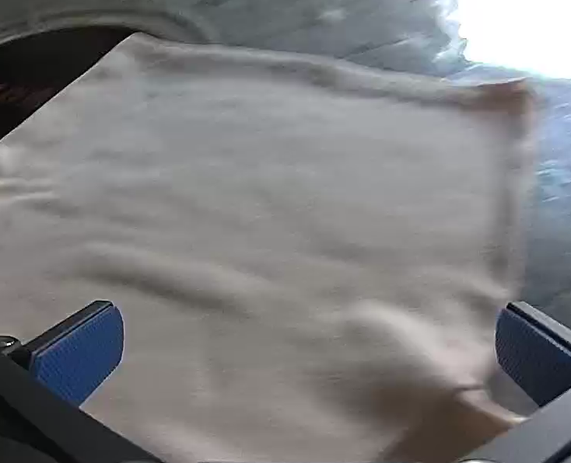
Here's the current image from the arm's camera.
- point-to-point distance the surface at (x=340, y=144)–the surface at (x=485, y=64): 0.13 m.
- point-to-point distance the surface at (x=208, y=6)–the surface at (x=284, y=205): 0.28 m.
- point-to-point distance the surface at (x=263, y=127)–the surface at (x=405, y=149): 0.08 m.
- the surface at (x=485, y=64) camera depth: 0.35 m.
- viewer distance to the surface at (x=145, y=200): 0.26 m.
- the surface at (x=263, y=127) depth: 0.30 m.
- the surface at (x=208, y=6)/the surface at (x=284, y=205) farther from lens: The surface at (x=208, y=6).
